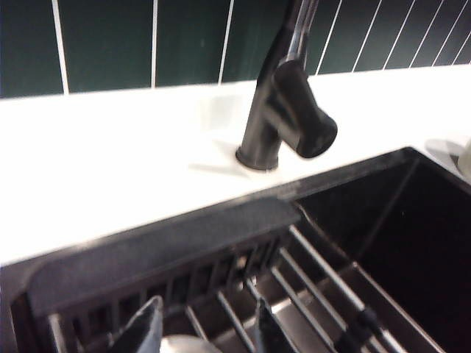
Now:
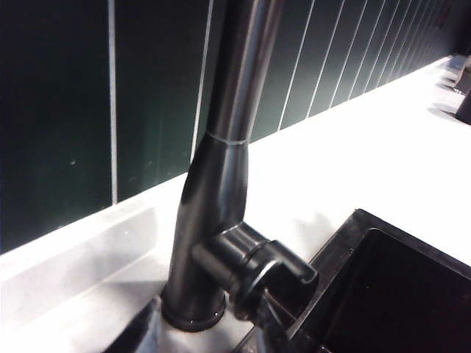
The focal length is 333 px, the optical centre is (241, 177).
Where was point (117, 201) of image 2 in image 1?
[221, 82]
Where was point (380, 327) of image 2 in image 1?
[407, 247]
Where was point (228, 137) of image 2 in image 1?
[295, 26]
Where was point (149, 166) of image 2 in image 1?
[244, 64]
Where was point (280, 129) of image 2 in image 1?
[353, 70]
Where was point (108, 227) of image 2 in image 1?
[214, 96]
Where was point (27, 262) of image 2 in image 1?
[169, 99]
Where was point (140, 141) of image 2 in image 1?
[243, 42]
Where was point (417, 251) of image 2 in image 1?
[449, 180]
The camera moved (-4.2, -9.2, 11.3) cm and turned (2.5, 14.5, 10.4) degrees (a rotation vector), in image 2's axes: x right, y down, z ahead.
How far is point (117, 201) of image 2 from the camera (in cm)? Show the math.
Match in image 1: (221, 82)
Lens distortion: small
Without the rotation = (221, 82) rotated by (-2.5, -14.5, -10.4) degrees = (118, 106)
Parallax in y = 106 - 201 = -95 px
Pixels from centre = 106 - 177 = -71 px
Depth = (focal length * move down - pixels from centre * move ahead) / parallax = (333 * (-9.2) - (-71) * 11.3) / (-95) = (-3063.6 - (-802.3)) / (-95) = -2261.3 / (-95) = 23.8 cm
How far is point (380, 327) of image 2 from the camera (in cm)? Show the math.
Match in image 1: (407, 247)
Lens distortion: small
Without the rotation = (407, 247) rotated by (-2.5, -14.5, -10.4) degrees = (323, 234)
Parallax in y = 234 - 327 = -93 px
Pixels from centre = 234 - 177 = 57 px
Depth = (focal length * move down - pixels from centre * move ahead) / parallax = (333 * (-9.2) - 57 * 11.3) / (-93) = (-3063.6 - 644.1) / (-93) = -3707.7 / (-93) = 39.9 cm
